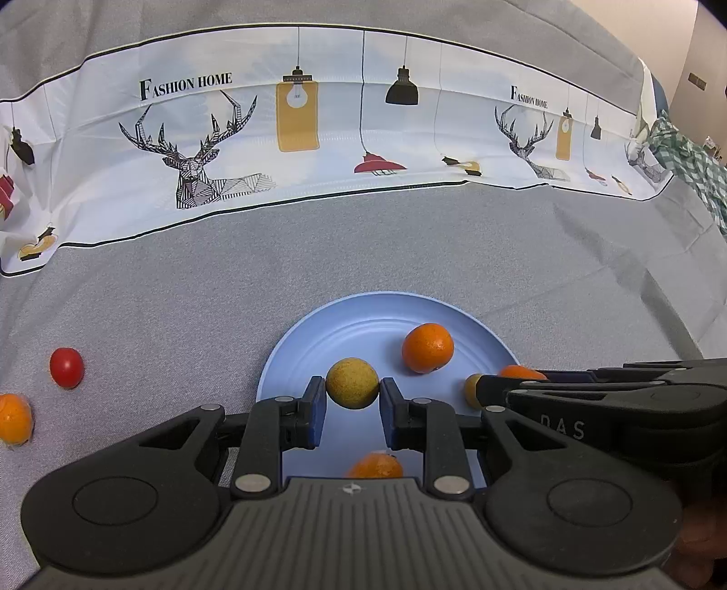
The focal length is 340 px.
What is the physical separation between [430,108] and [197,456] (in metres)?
0.581

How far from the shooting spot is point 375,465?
180mm

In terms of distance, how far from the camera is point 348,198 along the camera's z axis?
0.395 metres

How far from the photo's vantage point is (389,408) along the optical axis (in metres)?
0.114

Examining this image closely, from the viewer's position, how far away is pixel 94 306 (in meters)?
0.244

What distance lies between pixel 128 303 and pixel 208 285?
0.079m

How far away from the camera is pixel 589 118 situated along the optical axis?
2.022ft

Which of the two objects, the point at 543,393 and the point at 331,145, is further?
the point at 331,145

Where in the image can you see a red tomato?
[67,367]

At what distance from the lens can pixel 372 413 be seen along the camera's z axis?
0.231 m

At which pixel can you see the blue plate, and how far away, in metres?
(291, 345), 0.236 metres

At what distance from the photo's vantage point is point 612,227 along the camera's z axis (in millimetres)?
491

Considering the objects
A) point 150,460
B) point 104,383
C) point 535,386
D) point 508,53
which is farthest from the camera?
point 508,53

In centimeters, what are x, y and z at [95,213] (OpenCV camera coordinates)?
(-31.5, -10.9, 31.0)

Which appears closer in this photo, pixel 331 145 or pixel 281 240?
pixel 281 240

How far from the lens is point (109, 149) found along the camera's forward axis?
0.333 meters

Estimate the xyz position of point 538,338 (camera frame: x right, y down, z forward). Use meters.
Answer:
(0.181, 0.034, 0.299)

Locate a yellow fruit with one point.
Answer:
(352, 383)

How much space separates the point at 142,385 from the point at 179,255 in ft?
0.461

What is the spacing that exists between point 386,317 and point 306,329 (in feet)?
0.225
